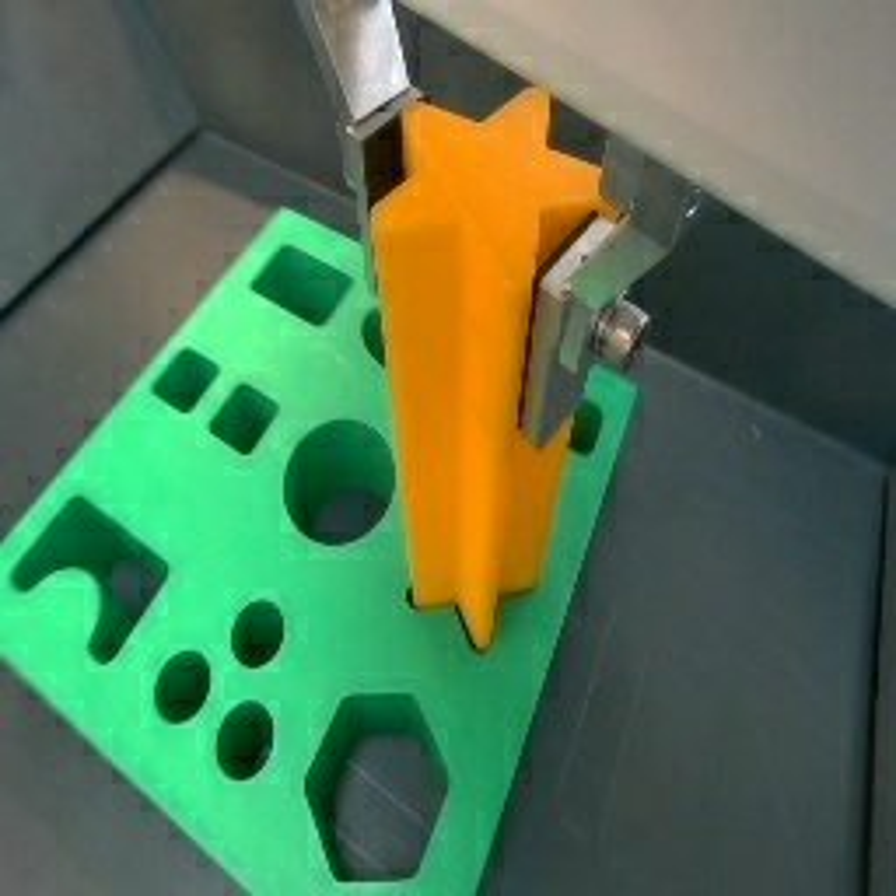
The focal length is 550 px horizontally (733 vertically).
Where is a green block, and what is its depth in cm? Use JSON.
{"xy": [183, 593], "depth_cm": 23.4}
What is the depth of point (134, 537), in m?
0.25
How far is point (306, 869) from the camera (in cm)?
18.9
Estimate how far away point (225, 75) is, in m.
0.42
